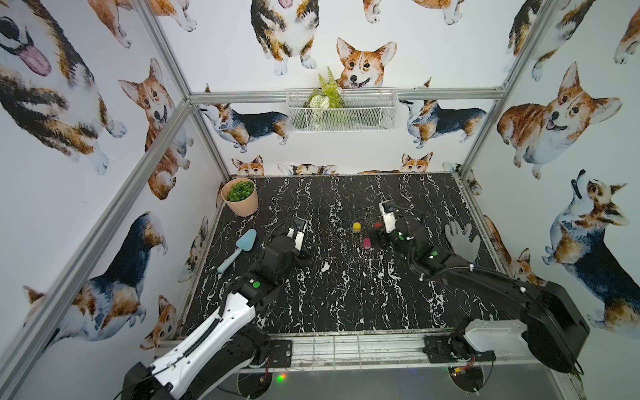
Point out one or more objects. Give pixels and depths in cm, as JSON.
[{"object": "grey rubber glove", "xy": [466, 248], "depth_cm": 96.6}, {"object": "beige pot with green plant", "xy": [240, 195], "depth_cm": 101.5}, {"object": "green fern plant", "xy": [330, 95], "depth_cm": 84.1}]
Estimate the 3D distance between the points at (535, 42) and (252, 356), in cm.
125.7
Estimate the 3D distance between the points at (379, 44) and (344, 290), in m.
0.853
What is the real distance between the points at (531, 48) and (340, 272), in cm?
99.6
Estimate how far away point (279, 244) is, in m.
0.585
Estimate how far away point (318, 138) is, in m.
1.140
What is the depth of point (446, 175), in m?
1.236
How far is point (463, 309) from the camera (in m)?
0.837
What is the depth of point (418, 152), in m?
1.194
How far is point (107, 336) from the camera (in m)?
0.594
